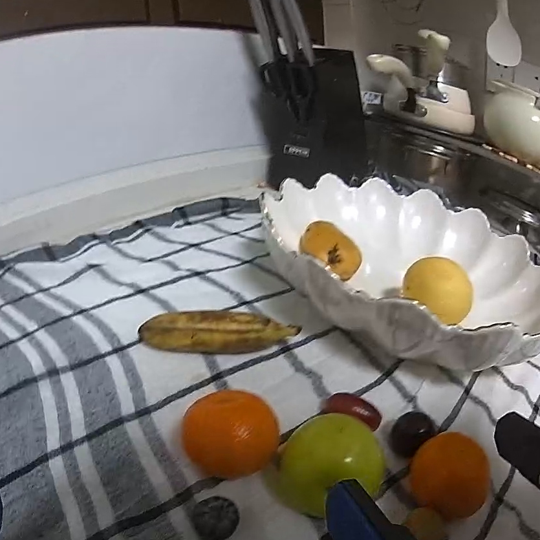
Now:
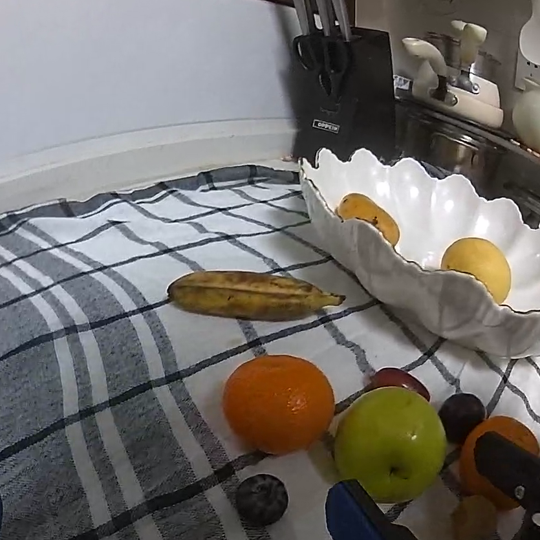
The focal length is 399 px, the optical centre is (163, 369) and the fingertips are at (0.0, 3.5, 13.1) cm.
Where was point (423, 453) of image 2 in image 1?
[359, 473]
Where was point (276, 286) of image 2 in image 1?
[235, 323]
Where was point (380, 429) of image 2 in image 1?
[316, 454]
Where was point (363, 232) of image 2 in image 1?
[312, 267]
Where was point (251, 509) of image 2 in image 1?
[205, 526]
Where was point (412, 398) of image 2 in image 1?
[347, 424]
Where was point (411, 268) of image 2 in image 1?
[359, 297]
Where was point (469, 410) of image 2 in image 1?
[419, 428]
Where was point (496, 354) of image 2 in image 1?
[455, 368]
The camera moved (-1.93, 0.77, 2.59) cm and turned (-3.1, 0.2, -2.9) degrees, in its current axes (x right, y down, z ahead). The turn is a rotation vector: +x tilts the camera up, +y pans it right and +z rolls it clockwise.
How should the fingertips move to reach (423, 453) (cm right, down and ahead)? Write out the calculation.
In image 1: (359, 473)
Lens distortion: too large to triangulate
Depth by eye ~ 12.4 cm
Right of the camera ~ 9.7 cm
Down from the camera ~ 3.1 cm
Offset = (right, down, depth) - fingertips = (9.7, 3.1, 12.4) - (0.0, 3.5, 13.1) = (9.7, -0.4, -0.7) cm
Between the fingers? no
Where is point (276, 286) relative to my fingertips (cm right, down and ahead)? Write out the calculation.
In image 1: (235, 323)
Lens distortion: too large to triangulate
Depth by eye ~ 22.3 cm
Right of the camera ~ 6.6 cm
Down from the camera ~ -4.9 cm
Offset = (right, down, depth) - fingertips = (6.6, -4.9, 22.3) - (0.0, 3.5, 13.1) = (6.6, -8.4, 9.2) cm
Between the fingers? no
